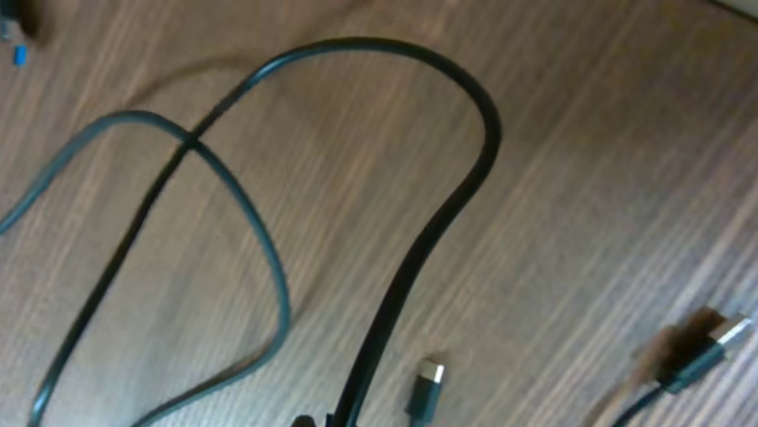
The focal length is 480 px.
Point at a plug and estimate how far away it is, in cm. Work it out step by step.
Position in the image: (695, 360)
Opposite edges: (659, 383), (751, 322)
Apparent size = √((751 - 659)² + (383 - 322)²) = 110 px
Actual size ≈ 3.7 cm
Depth = focal length × actual size / apparent size = 480 × 3.7 / 110 = 16.1 cm
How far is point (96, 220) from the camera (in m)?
0.208
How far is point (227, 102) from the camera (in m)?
0.193
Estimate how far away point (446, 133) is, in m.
0.179
